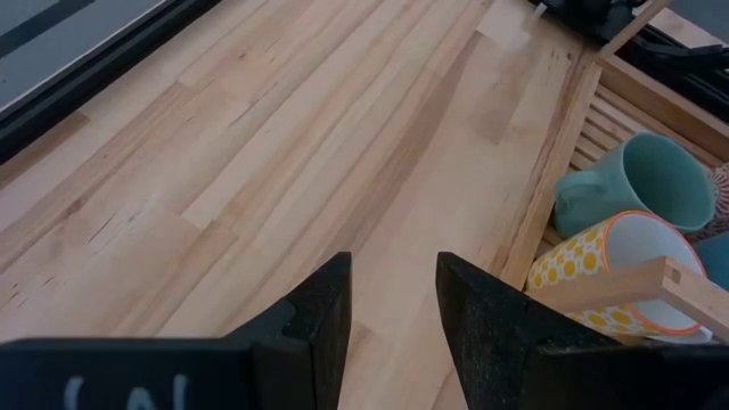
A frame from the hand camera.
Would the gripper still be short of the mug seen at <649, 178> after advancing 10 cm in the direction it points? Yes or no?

yes

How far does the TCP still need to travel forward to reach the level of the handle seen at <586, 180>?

19.9 cm

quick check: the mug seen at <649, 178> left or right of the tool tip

right

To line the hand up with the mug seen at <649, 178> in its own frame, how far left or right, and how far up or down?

right 25.4 cm and down 3.5 cm

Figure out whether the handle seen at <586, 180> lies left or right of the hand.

right

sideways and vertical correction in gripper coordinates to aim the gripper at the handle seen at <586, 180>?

right 17.1 cm and down 2.7 cm

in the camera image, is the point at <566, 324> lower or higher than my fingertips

lower

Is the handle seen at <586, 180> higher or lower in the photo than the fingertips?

higher

